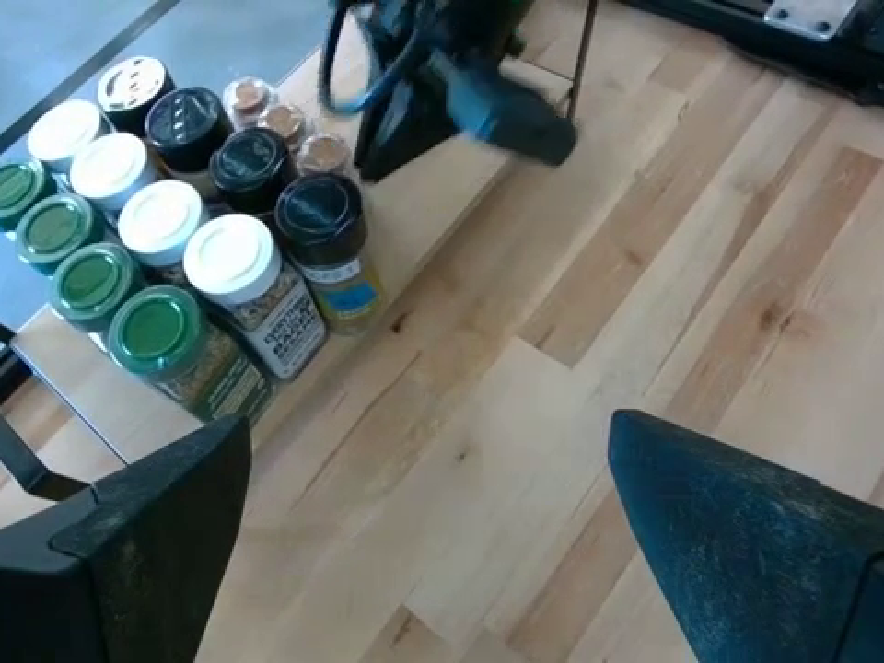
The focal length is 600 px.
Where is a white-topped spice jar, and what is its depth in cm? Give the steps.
Pixel: (162, 218)
Edge pixels: (148, 265), (175, 180)
Size in pixels = sqrt((175 - 148)^2 + (265 - 180)^2) = 89 px
Real size: about 4.7 cm
Distance = focal length * real size / size in pixels = 600 * 4.7 / 89 = 31.7 cm
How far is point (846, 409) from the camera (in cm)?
35.3
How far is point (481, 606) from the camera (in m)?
0.338
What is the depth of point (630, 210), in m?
0.435
